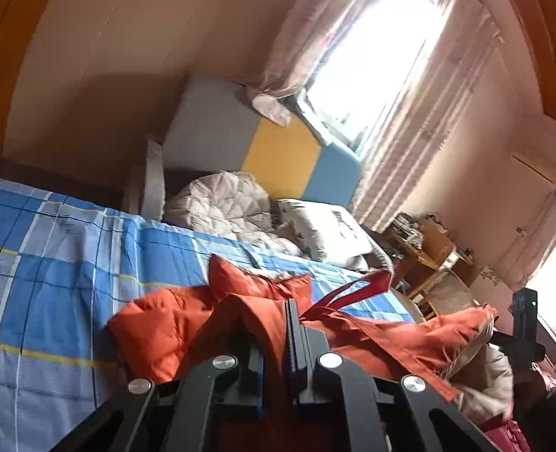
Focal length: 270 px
1. Depth reading at the spot at (223, 272)?
Approximately 429 millimeters.
2. I'm wondering how far the spot at (380, 188) is from the spot at (278, 415).
The distance is about 1891 millimeters.
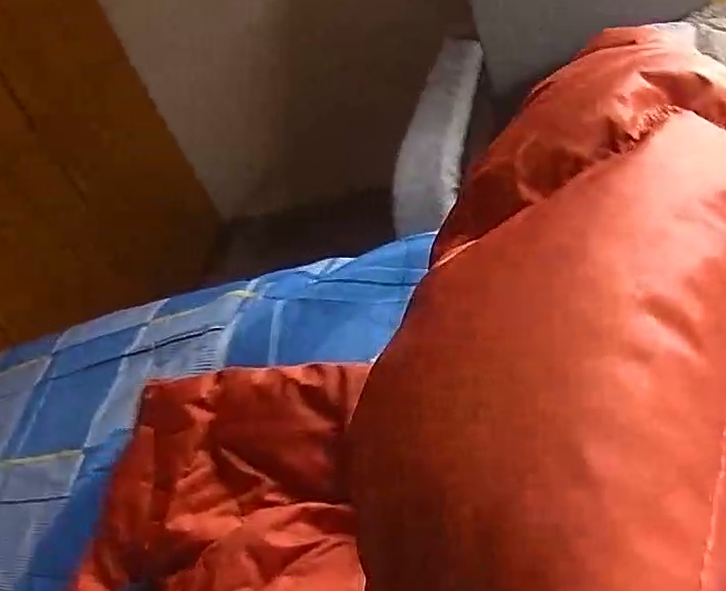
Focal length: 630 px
3. Depth reading at the spot at (219, 62)?
Approximately 1502 millimeters.
4. I'm wondering how far the spot at (22, 301) is from the spot at (219, 62).
The distance is about 735 millimeters.
